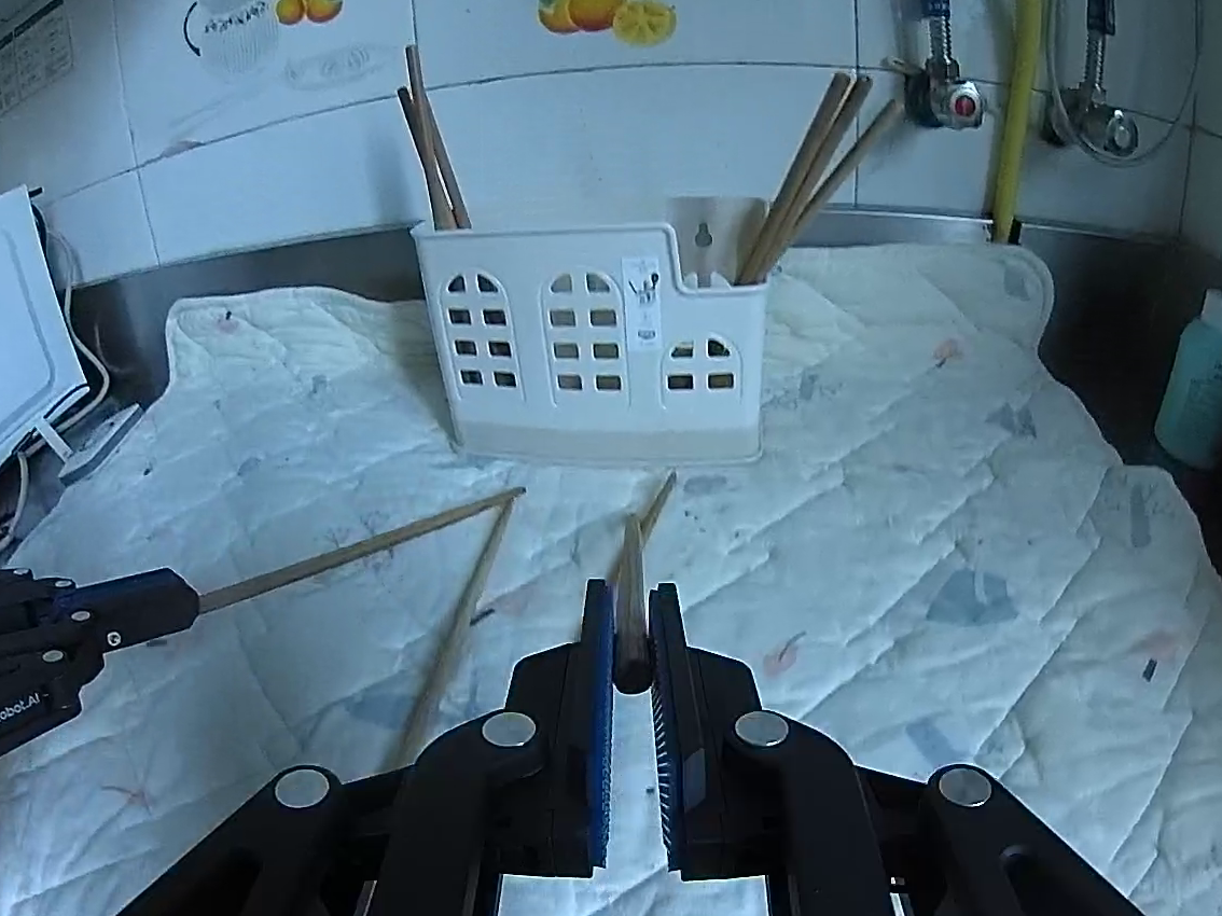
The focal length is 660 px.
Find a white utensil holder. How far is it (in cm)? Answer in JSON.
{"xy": [579, 342], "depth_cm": 35.5}
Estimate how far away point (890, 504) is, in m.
0.336
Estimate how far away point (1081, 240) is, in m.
0.425
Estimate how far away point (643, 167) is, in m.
0.473
